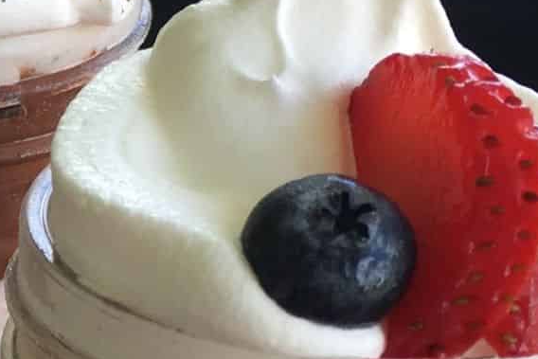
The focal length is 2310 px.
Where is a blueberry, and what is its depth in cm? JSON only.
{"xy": [331, 249], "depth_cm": 25.0}
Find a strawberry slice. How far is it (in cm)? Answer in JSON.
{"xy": [485, 211], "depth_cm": 25.4}
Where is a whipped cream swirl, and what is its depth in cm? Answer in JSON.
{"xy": [276, 131], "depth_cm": 27.4}
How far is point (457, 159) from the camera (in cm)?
25.7
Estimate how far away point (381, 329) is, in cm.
25.7
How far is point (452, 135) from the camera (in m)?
0.26
